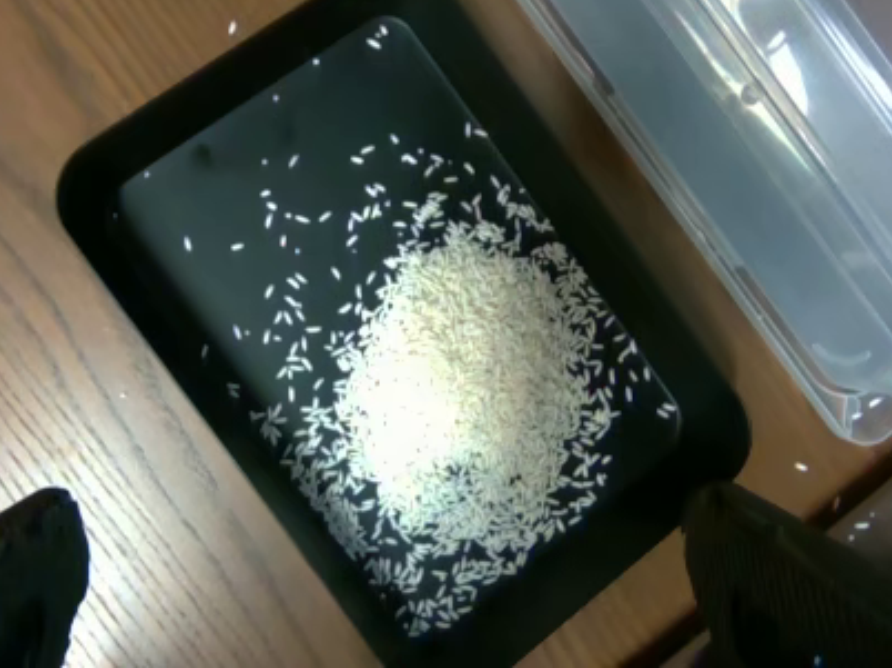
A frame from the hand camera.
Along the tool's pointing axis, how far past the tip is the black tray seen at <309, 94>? 0.263m
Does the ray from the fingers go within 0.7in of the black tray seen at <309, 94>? no
